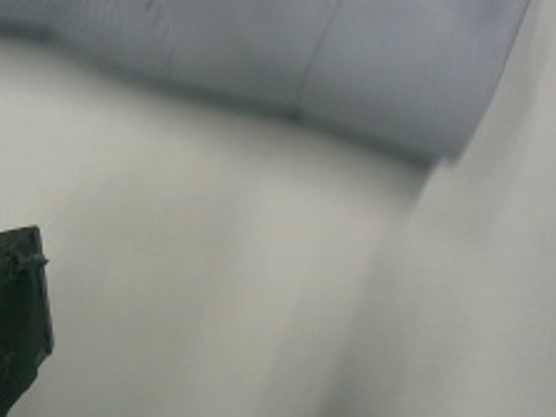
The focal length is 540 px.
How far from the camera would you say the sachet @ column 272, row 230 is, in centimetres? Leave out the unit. Sachet not found
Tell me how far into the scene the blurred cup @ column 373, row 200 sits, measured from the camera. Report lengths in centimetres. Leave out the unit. No blurred cup in this image
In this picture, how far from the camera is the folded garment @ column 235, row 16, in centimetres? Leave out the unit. 20.4
